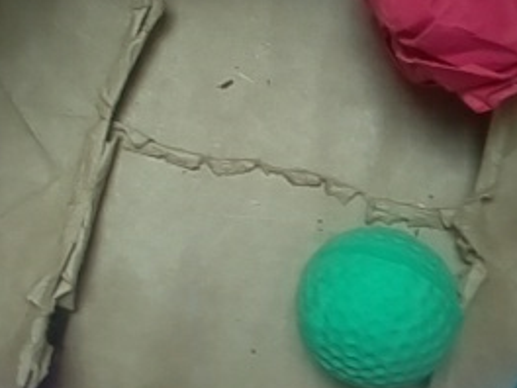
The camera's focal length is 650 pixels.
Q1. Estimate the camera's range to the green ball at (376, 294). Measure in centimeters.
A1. 14.5

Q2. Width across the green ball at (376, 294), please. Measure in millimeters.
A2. 38

